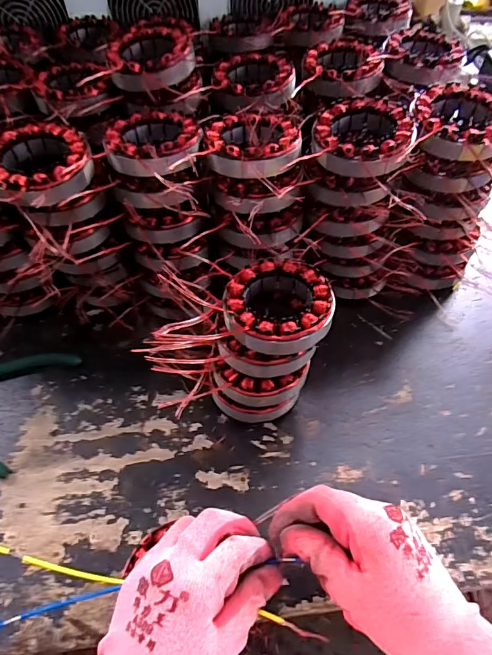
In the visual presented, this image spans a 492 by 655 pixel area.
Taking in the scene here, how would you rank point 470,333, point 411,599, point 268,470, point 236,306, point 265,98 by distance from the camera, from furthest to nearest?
point 470,333 → point 265,98 → point 268,470 → point 236,306 → point 411,599

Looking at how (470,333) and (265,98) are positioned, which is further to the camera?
(470,333)

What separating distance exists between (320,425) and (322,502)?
13.5 centimetres

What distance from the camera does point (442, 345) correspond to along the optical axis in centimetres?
45.1

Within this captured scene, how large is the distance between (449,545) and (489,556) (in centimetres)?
3.0

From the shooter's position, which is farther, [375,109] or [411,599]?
[375,109]

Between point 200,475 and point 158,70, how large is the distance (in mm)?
382

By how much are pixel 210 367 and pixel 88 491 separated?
14.7 centimetres

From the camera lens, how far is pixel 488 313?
0.47 meters

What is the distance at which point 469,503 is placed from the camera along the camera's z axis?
350mm

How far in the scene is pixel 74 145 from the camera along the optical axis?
0.36m

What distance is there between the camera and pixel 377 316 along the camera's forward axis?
474 mm

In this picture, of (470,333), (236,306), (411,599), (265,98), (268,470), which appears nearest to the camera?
(411,599)

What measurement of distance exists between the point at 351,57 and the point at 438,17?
1.857ft

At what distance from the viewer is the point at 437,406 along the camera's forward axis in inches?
15.99

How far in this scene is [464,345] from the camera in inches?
17.72

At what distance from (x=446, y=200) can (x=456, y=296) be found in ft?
0.45

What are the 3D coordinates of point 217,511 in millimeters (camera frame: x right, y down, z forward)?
(-19, 123, 279)

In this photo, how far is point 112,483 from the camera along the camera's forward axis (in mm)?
361

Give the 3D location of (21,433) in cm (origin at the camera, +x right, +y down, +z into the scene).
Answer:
(-21.3, 10.0, 39.6)

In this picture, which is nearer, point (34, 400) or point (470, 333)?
point (34, 400)

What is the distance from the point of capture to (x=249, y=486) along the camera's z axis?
36.1cm

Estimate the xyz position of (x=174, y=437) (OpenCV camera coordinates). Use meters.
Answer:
(-0.067, 0.103, 0.389)
